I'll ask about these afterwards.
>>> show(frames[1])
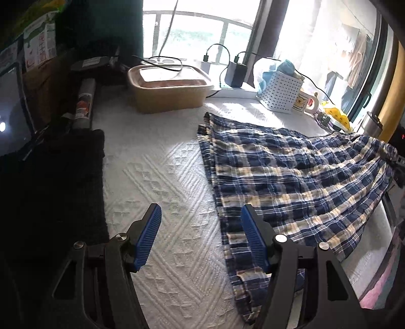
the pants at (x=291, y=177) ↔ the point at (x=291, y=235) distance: 8.7 centimetres
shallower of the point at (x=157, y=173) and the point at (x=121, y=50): the point at (x=157, y=173)
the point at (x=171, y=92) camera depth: 24.2 centimetres
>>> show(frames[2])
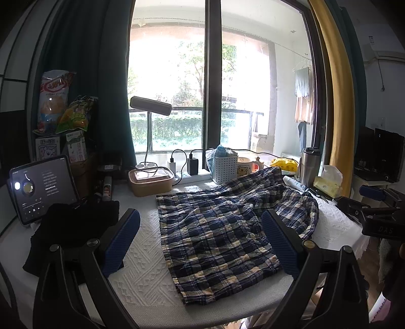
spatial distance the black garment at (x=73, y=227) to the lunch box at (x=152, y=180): 31.1 centimetres
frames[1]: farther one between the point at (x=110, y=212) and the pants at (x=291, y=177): the pants at (x=291, y=177)
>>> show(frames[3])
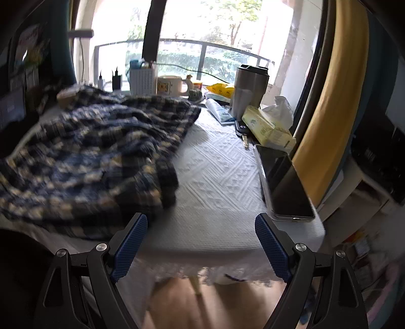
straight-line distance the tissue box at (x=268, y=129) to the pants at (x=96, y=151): 32.2 centimetres
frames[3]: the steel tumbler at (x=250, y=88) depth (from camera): 32.6 centimetres
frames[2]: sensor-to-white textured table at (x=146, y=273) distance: 22.7 centimetres
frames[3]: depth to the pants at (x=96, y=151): 22.9 centimetres
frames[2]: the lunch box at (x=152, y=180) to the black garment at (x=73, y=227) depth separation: 25.2 centimetres
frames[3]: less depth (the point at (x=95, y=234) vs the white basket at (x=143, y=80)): the point at (x=95, y=234)
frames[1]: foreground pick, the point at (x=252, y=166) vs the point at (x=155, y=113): the point at (x=252, y=166)
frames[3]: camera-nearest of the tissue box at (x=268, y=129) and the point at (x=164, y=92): the tissue box at (x=268, y=129)
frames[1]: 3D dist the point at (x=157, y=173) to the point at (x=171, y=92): 14.7 centimetres
